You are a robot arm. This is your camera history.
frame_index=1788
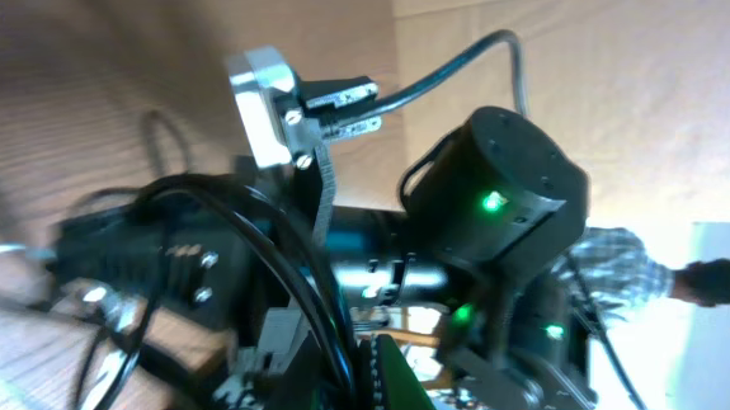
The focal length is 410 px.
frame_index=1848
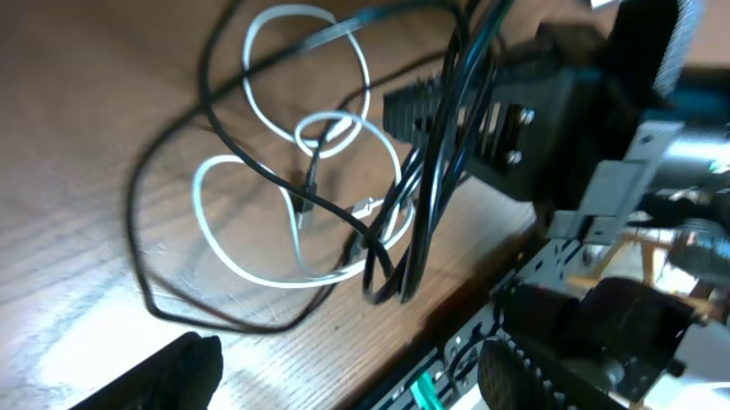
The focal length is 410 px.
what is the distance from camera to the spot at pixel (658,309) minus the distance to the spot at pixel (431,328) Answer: roughly -8.2 centimetres
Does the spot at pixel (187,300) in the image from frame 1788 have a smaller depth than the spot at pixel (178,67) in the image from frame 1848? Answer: yep
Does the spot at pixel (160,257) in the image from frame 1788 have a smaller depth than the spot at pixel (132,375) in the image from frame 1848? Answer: nope
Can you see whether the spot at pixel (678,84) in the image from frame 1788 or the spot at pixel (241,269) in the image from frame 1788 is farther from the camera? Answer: the spot at pixel (678,84) in the image from frame 1788
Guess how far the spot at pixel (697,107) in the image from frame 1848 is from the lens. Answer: roughly 16.4 centimetres
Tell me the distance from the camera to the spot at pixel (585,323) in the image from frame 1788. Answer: roughly 24.1 centimetres
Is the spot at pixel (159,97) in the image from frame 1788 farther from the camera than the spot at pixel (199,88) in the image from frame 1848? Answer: yep
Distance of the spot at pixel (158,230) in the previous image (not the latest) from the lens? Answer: roughly 16.6 centimetres
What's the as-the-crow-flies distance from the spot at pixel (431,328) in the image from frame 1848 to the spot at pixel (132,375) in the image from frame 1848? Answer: roughly 36.0 centimetres
